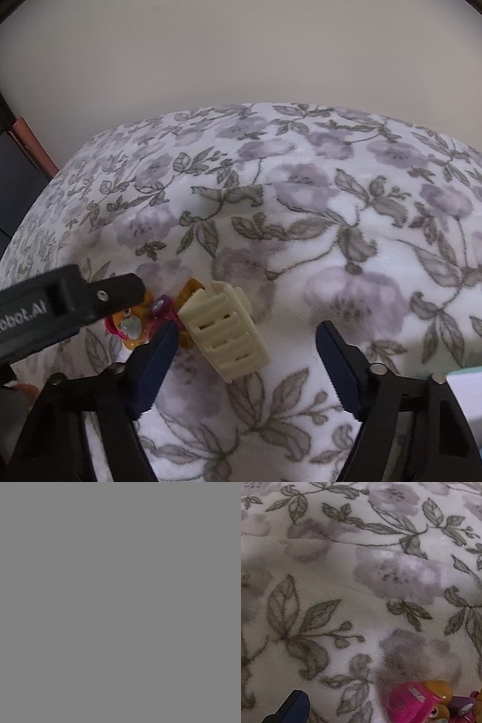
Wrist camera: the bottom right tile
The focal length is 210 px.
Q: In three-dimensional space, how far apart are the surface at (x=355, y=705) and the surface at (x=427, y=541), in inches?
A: 6.4
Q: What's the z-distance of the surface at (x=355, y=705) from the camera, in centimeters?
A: 13.1
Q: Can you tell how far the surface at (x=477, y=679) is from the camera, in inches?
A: 5.8
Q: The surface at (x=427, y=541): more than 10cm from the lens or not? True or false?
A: True.
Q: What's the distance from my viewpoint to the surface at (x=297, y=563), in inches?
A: 6.5
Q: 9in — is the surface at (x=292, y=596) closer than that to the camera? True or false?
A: True.
